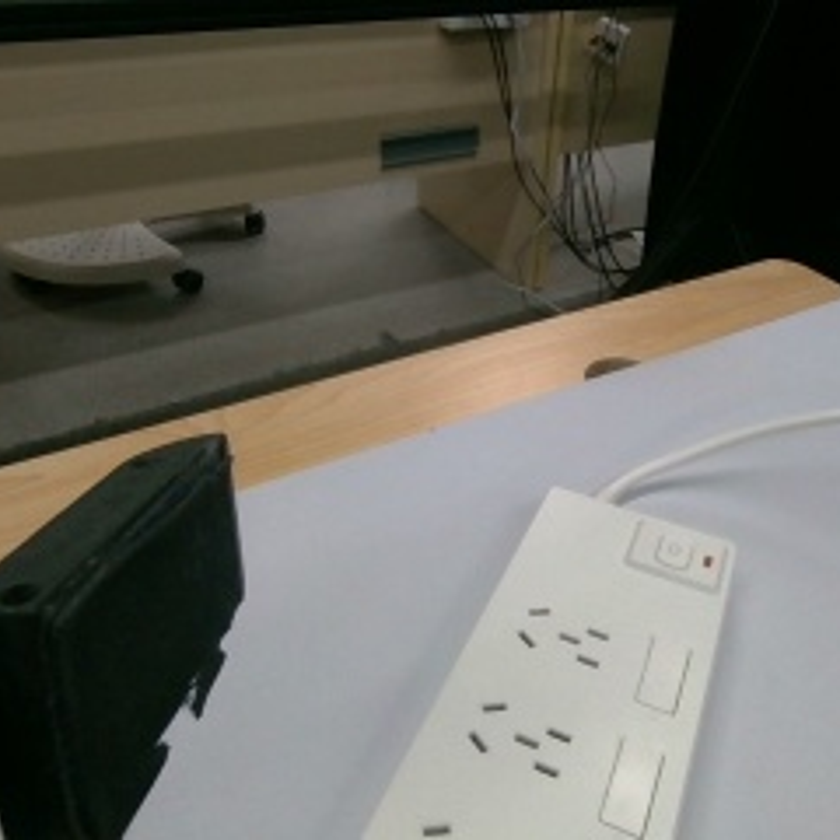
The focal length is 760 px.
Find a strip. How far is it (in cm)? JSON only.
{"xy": [568, 719], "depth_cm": 25.3}
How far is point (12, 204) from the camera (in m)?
1.184
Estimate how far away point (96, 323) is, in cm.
163.7
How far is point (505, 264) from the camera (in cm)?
188.2
